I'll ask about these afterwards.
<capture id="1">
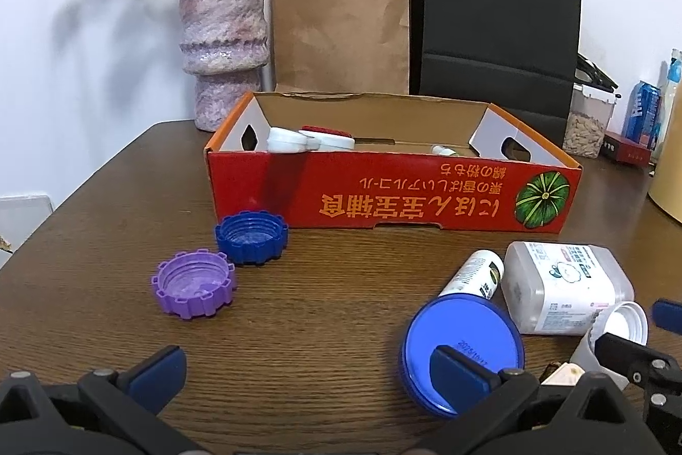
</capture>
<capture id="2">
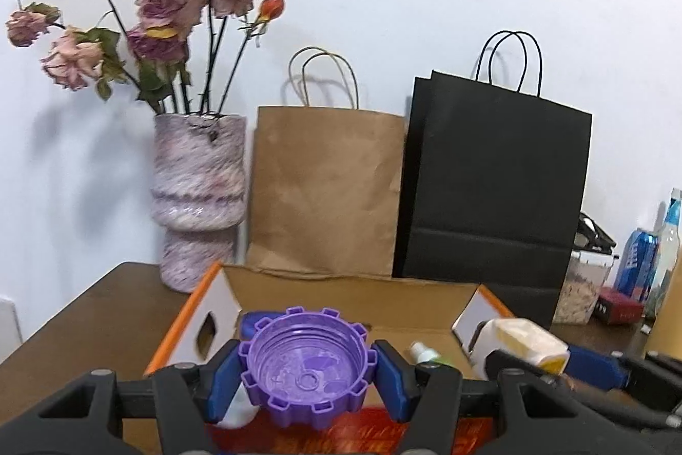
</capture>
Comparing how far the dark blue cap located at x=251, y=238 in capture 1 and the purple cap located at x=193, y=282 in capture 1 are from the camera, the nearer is the purple cap.
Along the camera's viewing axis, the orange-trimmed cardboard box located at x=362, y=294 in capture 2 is 0.45 metres out.
